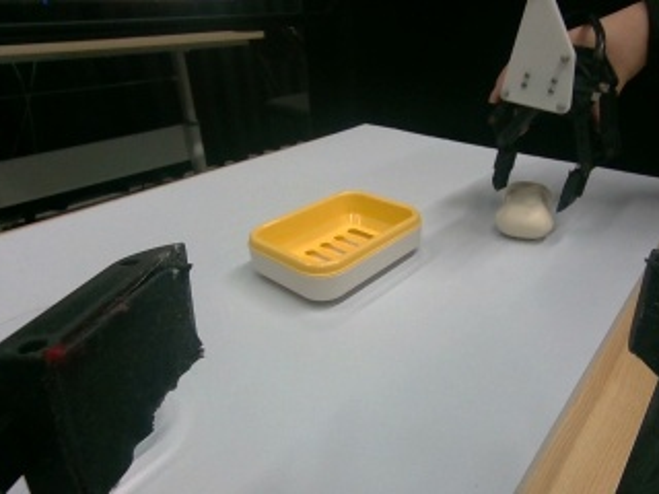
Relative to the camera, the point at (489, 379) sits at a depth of 9.8 inches.
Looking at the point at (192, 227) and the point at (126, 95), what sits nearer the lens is the point at (192, 227).
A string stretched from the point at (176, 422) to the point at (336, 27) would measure 46.5 inches.
